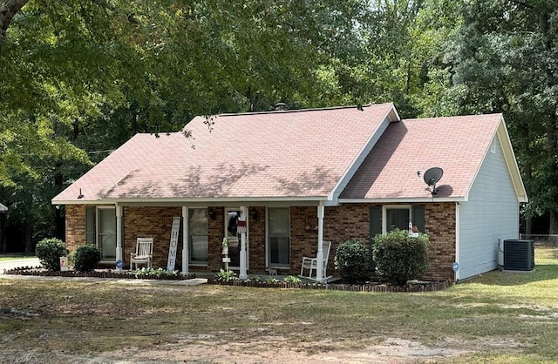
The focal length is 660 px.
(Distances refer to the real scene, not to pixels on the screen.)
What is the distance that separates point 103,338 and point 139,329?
93 centimetres

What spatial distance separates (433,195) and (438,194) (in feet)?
0.52

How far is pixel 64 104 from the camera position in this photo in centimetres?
1828

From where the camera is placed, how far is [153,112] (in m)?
13.9

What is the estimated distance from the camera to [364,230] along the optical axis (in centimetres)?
1770

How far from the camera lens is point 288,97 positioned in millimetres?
12922

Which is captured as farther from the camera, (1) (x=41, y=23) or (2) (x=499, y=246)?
(2) (x=499, y=246)

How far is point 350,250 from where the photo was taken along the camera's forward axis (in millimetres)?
16609

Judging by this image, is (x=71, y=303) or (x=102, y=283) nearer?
(x=71, y=303)

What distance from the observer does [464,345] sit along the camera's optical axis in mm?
8852

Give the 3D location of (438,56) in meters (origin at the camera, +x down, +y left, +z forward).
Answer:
(-6.79, -8.63, 35.72)

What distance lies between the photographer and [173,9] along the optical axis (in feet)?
36.9

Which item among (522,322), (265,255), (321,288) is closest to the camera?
(522,322)

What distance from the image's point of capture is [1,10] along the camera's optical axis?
1075 cm

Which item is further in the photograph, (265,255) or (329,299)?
(265,255)

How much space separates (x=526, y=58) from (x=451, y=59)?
3.52m

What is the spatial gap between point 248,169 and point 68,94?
5.42 metres

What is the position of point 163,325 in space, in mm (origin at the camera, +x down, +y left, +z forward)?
(2339, 1884, 10805)

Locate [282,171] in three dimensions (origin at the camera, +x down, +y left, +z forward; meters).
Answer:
(-0.28, -0.11, 18.34)

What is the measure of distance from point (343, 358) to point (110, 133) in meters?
27.7

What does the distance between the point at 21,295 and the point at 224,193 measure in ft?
18.3

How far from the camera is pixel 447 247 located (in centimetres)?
1675

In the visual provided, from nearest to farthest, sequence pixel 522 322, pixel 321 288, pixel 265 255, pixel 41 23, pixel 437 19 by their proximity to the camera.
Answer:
pixel 522 322
pixel 41 23
pixel 321 288
pixel 265 255
pixel 437 19
